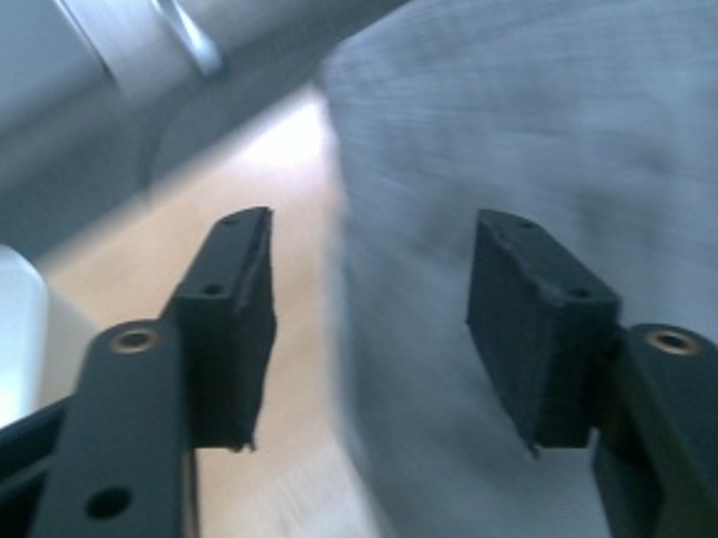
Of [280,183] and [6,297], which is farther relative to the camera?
[280,183]

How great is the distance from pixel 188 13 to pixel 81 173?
66.9 centimetres

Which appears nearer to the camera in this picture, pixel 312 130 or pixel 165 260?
pixel 165 260

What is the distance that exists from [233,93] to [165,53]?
349mm

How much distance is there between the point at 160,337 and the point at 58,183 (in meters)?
1.558

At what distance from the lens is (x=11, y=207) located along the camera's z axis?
4.565 ft

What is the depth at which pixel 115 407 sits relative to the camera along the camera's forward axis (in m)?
0.060

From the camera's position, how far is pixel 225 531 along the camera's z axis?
0.846 ft

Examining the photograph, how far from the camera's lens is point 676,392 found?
0.065 metres

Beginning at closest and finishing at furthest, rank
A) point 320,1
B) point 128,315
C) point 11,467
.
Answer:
point 11,467 → point 128,315 → point 320,1

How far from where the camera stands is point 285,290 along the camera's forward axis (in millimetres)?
324

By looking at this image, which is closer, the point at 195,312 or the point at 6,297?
the point at 195,312

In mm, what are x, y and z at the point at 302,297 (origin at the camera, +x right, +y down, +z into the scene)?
(-33, 17, 318)

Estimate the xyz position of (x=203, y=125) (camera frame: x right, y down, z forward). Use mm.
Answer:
(-411, -377, 1402)

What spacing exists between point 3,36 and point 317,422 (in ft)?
5.670

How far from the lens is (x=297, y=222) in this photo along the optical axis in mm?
348

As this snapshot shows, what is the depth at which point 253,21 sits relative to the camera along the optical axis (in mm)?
1615

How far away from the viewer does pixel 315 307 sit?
1.024 feet

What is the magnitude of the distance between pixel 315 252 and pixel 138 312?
11.9 centimetres

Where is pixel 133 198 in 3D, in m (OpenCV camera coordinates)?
(-0.558, -0.175, 1.312)

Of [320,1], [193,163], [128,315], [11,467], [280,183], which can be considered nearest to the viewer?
[11,467]

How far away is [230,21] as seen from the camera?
1.639 meters

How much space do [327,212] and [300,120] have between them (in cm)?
9.3
